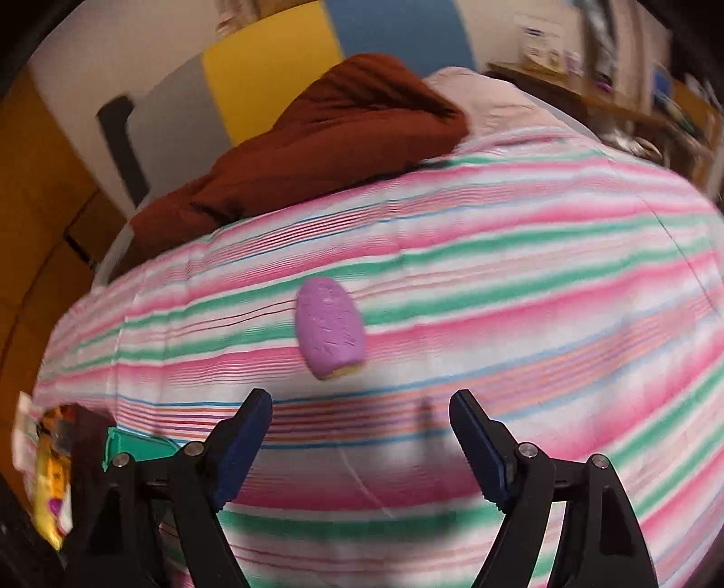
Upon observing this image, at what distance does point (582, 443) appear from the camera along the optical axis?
0.11 meters

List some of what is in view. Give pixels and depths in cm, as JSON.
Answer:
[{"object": "purple oval soap-like block", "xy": [330, 333], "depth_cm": 16.2}]

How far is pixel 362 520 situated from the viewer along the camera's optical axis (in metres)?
0.12

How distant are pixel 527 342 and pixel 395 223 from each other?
0.14m

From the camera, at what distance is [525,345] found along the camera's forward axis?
0.15 meters

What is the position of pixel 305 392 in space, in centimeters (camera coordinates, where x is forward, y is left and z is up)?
(16.7, 3.4, -4.8)

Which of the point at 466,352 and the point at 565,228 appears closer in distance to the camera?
the point at 466,352

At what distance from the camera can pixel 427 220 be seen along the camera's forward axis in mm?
224

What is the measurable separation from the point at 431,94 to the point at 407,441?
328mm

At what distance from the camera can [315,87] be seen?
1.164 feet

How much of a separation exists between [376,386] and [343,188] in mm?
216

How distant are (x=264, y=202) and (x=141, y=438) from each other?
0.894 ft

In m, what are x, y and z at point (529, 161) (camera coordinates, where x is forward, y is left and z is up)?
(0.244, -0.198, 0.181)

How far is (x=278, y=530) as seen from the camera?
4.72 inches

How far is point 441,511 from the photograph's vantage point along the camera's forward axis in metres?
0.11

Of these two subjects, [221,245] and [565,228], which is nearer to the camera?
[565,228]

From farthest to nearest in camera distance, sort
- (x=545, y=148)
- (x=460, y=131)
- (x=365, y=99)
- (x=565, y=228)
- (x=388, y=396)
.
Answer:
(x=365, y=99), (x=545, y=148), (x=460, y=131), (x=565, y=228), (x=388, y=396)

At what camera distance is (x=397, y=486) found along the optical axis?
0.413ft
